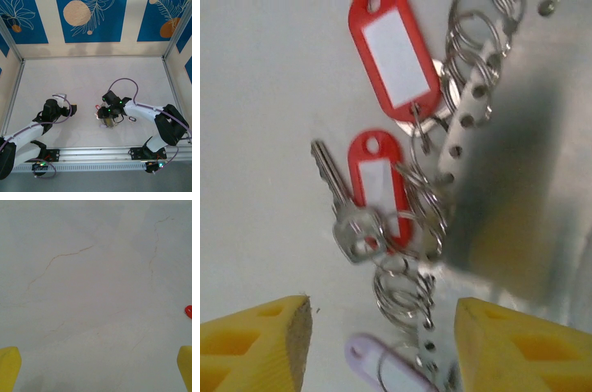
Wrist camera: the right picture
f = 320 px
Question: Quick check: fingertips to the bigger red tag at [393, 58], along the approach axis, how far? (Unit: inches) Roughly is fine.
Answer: 2 in

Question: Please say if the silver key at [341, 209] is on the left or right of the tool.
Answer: Left

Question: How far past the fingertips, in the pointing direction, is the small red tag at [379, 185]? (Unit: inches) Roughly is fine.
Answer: 2 in

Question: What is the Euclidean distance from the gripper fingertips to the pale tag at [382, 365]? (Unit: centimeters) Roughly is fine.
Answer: 7 cm

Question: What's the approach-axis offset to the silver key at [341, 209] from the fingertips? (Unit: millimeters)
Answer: 50 mm

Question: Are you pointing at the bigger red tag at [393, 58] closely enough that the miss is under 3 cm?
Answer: No

